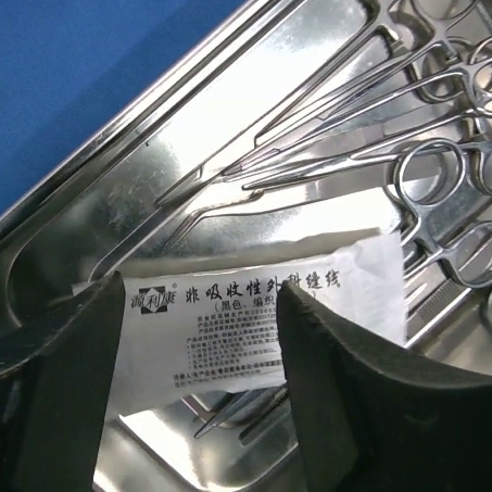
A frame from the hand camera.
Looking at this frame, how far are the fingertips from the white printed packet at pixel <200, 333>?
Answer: roughly 2.0 centimeters
